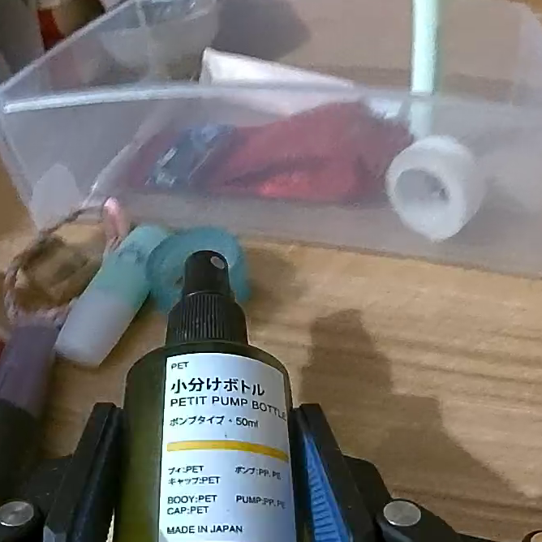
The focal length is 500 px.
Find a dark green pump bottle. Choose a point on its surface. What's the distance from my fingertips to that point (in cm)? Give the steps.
Where the fingertips would meet: at (206, 434), depth ≈ 12.9 cm
Dark green pump bottle: at (209, 516), depth ≈ 8.2 cm
Ahead = object depth - fingertip depth = 8.2 - 12.9 = -4.7 cm
Right of the fingertips ≈ 0.0 cm
Down from the fingertips ≈ 0.2 cm
Total distance = √(ahead² + right² + down²) = √((-4.7)² + 0.0² + 0.2²) = 4.7 cm
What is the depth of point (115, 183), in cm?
22.2
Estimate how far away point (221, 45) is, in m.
0.304
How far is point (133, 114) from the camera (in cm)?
18.6
